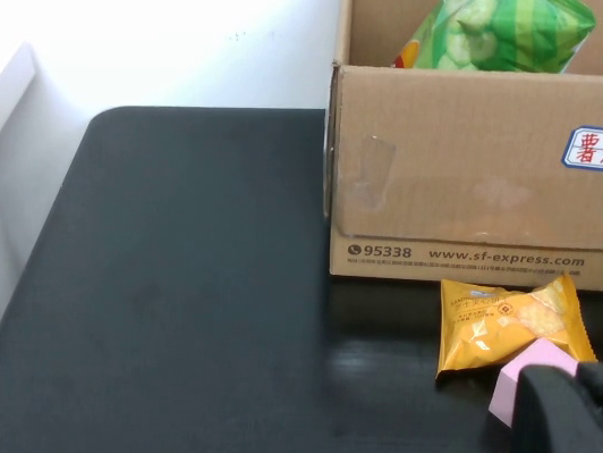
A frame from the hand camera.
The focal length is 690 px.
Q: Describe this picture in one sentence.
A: A cardboard box with a green bag inside stands on a dark surface, with an orange-yellow packet and a pink block in front of it near a dark gripper.
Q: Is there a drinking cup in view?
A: No, there is no drinking cup in view.
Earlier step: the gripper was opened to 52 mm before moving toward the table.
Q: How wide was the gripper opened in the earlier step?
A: 52 mm
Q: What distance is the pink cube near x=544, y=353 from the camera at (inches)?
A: Close to 14.9 inches.
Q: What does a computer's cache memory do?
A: It keeps frequently used data close at hand so the processor can get it faster.
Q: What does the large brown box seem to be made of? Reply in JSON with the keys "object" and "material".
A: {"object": "box", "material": "cardboard"}
